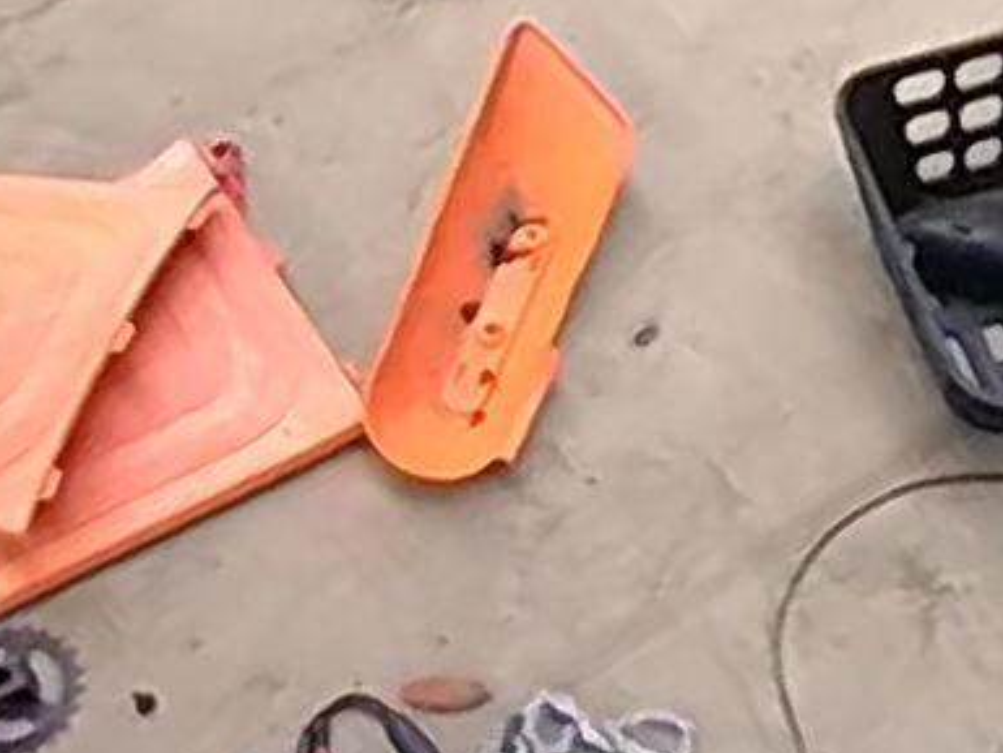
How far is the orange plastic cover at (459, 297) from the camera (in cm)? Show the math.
Edges: (580, 67), (420, 480)
Actual size: about 29.7 cm
Size in the image = sqrt((580 - 420)^2 + (480 - 67)^2) = 443 px
Focal length: about 1670 px
Distance from the camera = focal length * actual size / size in the image = 1670 * 29.7 / 443 = 112.0 cm
